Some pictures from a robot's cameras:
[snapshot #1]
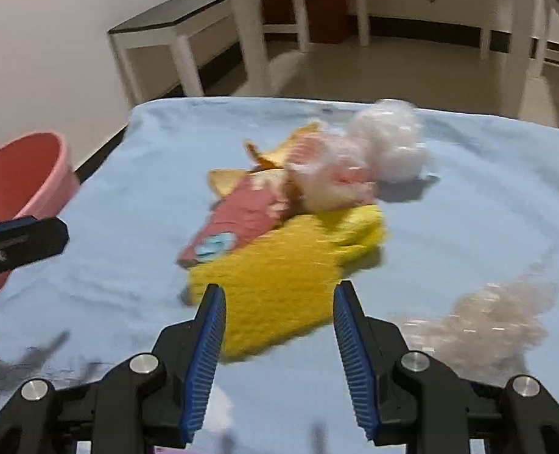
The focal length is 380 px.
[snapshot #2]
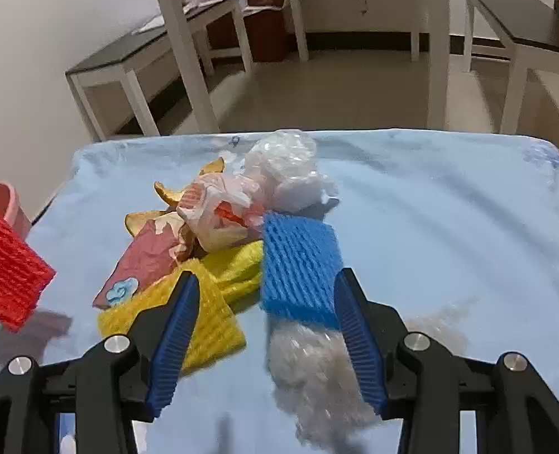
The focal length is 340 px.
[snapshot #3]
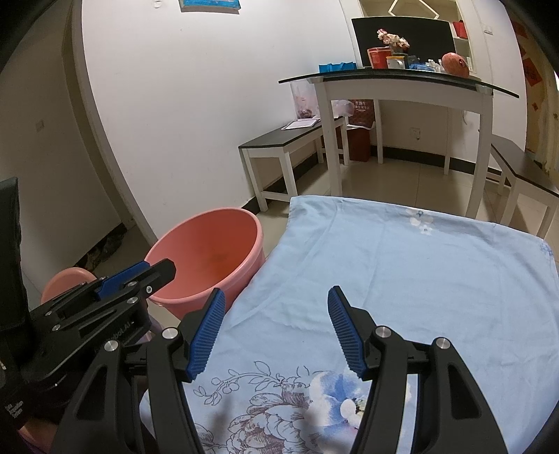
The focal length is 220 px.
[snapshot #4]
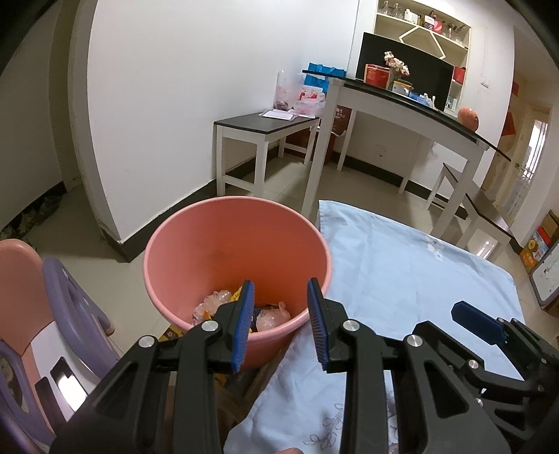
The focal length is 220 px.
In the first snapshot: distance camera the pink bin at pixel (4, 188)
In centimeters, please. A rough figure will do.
~40 centimeters
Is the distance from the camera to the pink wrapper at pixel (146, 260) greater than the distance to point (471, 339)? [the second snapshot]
Yes
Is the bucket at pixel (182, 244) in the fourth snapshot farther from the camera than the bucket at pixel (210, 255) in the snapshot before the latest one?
No
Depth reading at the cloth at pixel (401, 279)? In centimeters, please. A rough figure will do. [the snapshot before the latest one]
~24 centimeters
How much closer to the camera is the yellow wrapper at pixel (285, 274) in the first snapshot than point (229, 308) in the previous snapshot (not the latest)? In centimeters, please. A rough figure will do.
8 centimeters
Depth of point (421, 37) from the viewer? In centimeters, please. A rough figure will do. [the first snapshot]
~161 centimeters
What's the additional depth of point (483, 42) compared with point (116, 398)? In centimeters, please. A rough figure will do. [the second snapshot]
~132 centimeters
